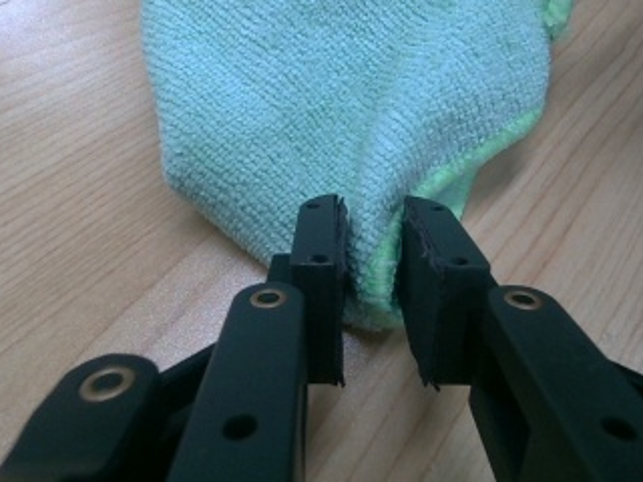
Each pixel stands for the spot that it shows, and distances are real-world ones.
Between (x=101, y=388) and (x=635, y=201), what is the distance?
14.5 centimetres

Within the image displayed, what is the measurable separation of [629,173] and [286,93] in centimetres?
10.9

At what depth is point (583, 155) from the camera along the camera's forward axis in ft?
0.441

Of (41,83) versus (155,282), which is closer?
(155,282)

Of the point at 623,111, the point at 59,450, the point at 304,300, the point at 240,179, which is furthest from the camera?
the point at 623,111

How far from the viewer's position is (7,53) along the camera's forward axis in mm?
147

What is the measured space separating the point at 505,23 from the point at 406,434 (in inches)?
3.96

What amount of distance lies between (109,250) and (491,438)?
98mm

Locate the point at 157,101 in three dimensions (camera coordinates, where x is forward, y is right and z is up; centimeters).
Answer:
(10.5, -3.9, 3.3)

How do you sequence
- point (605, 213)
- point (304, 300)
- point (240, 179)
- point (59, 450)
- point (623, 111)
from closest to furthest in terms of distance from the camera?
point (59, 450) → point (304, 300) → point (240, 179) → point (605, 213) → point (623, 111)

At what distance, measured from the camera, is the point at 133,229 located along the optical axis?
118 millimetres

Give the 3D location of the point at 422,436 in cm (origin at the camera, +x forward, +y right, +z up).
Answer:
(9.5, 2.2, -4.3)

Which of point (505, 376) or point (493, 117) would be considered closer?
point (505, 376)

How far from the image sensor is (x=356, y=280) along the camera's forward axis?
0.091 m

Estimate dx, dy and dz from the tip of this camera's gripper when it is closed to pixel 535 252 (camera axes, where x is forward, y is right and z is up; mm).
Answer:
(7, 44, -1)

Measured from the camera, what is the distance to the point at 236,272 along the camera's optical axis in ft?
0.361

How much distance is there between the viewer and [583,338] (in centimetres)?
5.9

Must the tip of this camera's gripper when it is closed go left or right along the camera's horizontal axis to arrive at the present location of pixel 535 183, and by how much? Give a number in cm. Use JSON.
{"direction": "right", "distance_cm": 4.9}

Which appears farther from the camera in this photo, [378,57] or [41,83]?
[41,83]

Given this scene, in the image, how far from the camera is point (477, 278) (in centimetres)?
7.1

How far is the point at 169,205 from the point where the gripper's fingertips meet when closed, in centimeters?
5.9

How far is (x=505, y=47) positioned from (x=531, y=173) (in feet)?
0.139

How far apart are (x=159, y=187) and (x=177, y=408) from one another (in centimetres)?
7.5

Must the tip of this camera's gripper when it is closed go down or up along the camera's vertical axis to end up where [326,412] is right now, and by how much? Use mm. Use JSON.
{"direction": "down", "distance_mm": 36}

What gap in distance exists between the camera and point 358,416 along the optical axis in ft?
0.318

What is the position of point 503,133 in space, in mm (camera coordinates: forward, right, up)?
(106, 45, 27)

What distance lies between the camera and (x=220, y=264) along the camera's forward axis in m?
0.113
